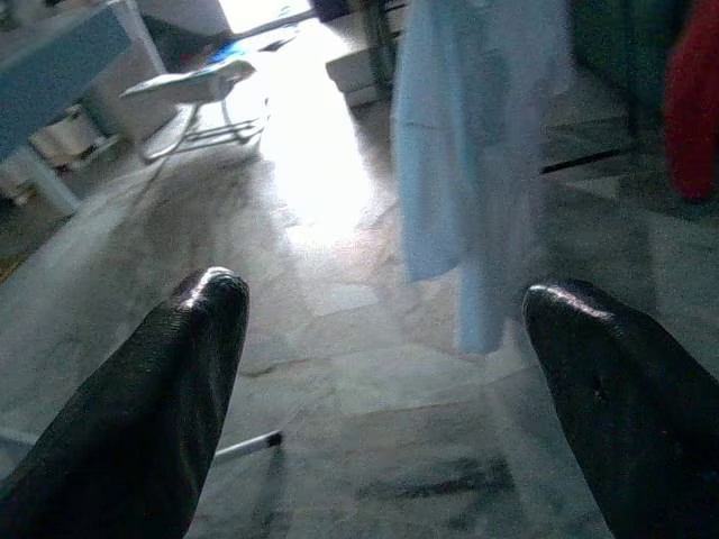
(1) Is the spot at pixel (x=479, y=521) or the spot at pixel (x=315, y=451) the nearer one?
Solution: The spot at pixel (x=479, y=521).
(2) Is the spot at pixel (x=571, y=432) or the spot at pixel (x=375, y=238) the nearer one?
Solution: The spot at pixel (x=571, y=432).
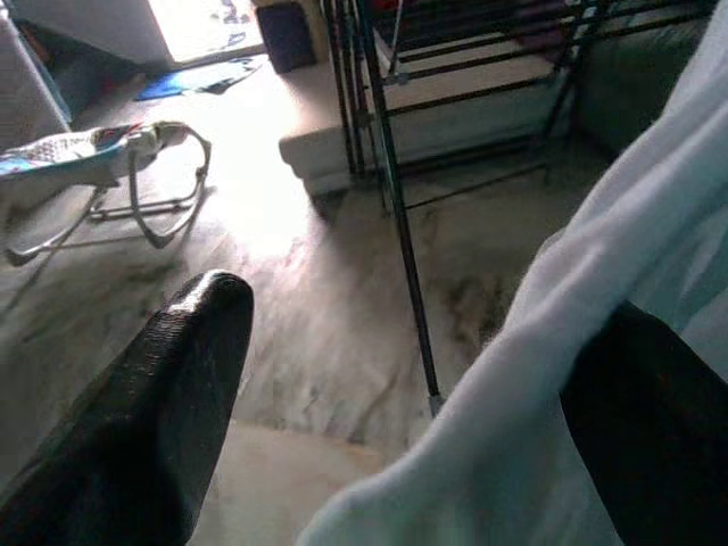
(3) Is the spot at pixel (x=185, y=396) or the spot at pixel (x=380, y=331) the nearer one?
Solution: The spot at pixel (x=185, y=396).
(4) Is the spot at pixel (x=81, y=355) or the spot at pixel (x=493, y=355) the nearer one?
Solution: The spot at pixel (x=493, y=355).
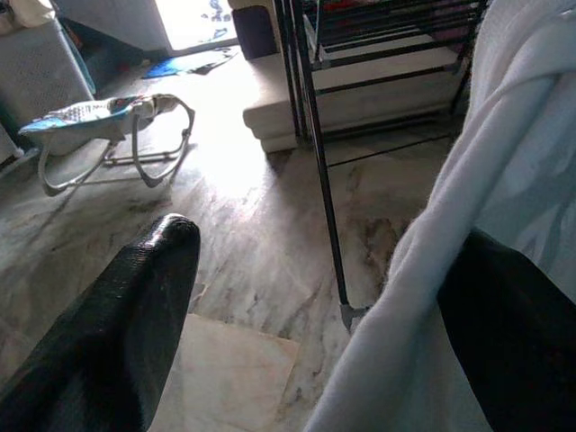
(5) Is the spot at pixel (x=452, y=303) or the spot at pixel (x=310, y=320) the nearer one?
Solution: The spot at pixel (x=452, y=303).
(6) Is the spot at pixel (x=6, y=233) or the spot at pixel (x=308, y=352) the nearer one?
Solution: The spot at pixel (x=308, y=352).
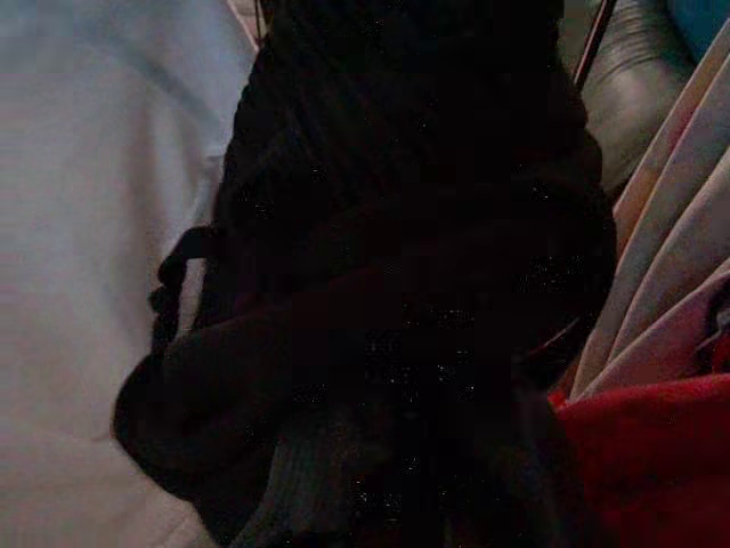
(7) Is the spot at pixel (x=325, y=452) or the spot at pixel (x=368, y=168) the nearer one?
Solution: The spot at pixel (x=325, y=452).
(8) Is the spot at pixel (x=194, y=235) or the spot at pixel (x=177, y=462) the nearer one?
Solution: The spot at pixel (x=177, y=462).
